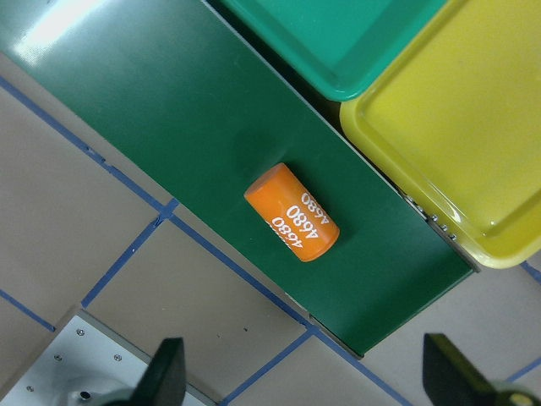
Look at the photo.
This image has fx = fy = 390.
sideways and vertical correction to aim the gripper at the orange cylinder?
The offset is 0.5 cm left and 4.2 cm up.
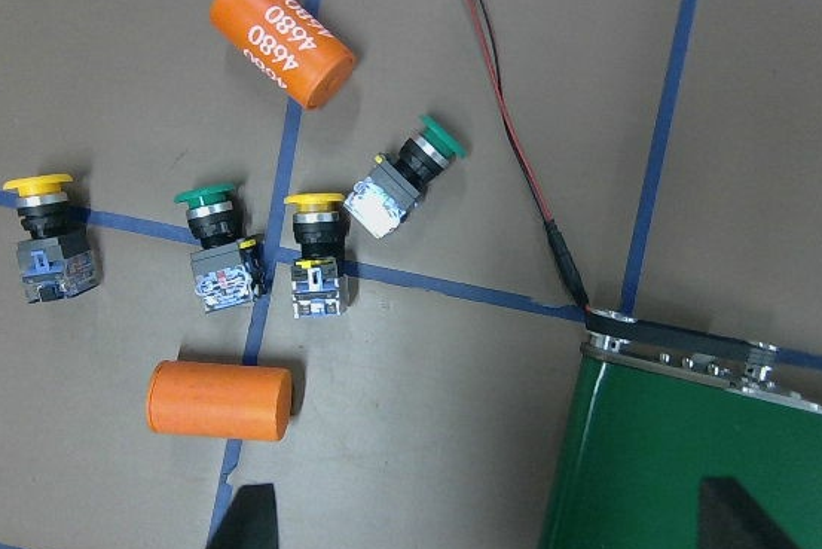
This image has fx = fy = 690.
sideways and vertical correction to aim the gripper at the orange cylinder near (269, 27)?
The offset is 10.8 cm left and 16.0 cm up.
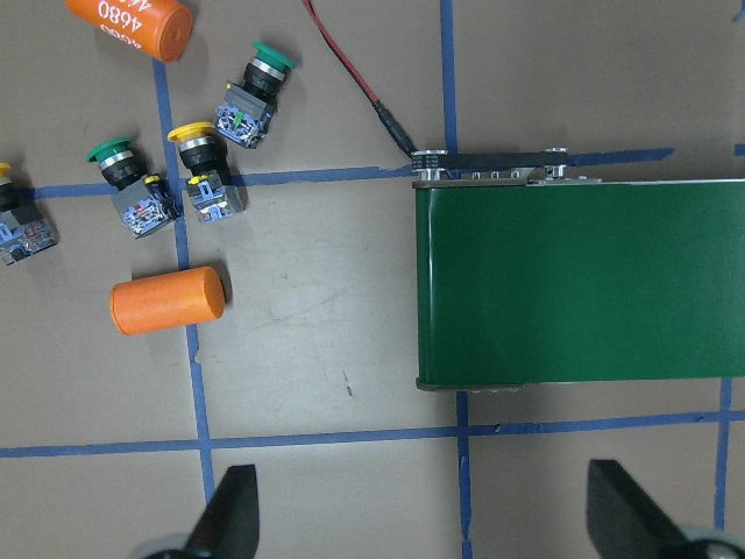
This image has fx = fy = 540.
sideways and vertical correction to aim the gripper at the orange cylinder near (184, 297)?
The offset is 16.9 cm left and 1.3 cm up.
